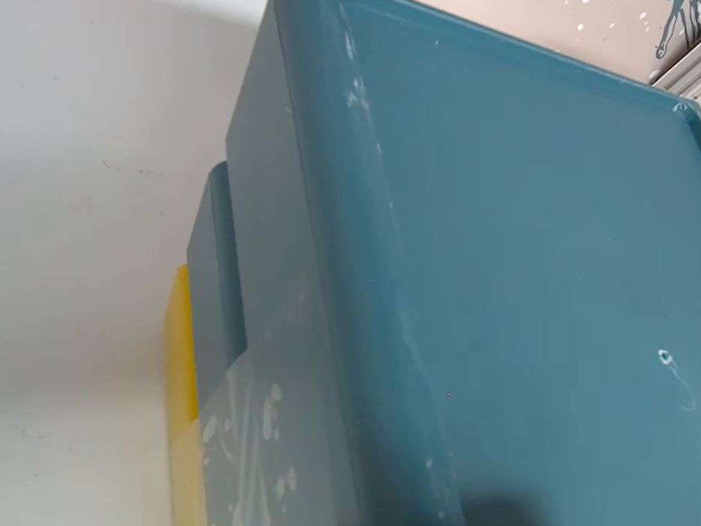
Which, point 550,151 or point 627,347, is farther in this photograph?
point 550,151

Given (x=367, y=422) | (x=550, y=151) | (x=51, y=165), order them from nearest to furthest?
(x=367, y=422) < (x=550, y=151) < (x=51, y=165)

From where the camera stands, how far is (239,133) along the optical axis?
161mm

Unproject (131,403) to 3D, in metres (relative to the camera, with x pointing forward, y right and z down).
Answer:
(0.289, -0.109, 0.068)

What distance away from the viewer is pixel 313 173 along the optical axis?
11.0 centimetres

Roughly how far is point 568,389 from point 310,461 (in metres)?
0.06

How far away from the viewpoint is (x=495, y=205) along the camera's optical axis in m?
0.13

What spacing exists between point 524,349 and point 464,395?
2.1 centimetres

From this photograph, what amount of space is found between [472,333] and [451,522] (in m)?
0.04

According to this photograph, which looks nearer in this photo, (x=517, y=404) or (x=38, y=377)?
(x=517, y=404)

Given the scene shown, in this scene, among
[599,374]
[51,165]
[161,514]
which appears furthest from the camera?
[51,165]

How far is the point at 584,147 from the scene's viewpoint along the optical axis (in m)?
0.16

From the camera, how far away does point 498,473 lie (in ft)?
0.31

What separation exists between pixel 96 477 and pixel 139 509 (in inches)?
0.97

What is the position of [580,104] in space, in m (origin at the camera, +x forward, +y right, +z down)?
(0.167, 0.080, -0.052)

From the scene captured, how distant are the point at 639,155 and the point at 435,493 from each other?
0.482 feet

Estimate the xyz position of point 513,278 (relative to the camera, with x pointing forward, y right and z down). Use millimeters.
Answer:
(120, 40, 4)

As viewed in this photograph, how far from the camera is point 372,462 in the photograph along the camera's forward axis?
8.2cm

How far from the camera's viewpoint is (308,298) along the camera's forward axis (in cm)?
10.6

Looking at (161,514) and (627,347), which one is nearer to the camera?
(627,347)

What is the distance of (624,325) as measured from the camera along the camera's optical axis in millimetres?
130

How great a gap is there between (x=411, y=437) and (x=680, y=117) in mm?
196

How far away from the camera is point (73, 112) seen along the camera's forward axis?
1.147 feet
